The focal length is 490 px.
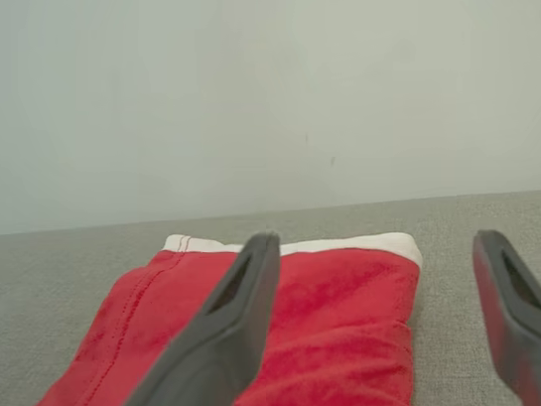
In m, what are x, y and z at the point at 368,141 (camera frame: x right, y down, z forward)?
(0.125, -0.081, 0.627)

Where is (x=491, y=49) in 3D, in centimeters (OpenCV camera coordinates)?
(25.7, -18.5, 54.2)

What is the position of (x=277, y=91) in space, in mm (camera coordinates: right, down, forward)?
(10, -141, 644)

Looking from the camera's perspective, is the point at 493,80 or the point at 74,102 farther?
the point at 74,102

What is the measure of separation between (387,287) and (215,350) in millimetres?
190

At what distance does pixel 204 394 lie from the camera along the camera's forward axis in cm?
7.6

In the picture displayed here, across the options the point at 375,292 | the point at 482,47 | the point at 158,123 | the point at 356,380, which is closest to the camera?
the point at 356,380

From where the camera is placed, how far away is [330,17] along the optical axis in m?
0.593

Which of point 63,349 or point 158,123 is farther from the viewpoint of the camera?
point 158,123

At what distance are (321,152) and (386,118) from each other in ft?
0.324

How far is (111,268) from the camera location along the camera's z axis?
45.9cm

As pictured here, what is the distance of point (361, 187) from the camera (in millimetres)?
650

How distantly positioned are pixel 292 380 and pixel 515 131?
480 mm

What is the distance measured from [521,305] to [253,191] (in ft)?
2.053

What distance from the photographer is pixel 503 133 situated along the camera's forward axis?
1.860ft

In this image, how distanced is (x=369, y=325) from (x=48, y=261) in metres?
0.367

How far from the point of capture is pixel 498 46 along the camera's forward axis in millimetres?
539

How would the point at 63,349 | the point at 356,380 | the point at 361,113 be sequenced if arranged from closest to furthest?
the point at 356,380 → the point at 63,349 → the point at 361,113

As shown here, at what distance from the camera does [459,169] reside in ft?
1.970

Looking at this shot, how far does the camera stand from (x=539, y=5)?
1.677ft

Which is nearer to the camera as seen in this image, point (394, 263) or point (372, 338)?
point (372, 338)

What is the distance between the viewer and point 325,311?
0.260m

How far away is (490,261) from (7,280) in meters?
0.483
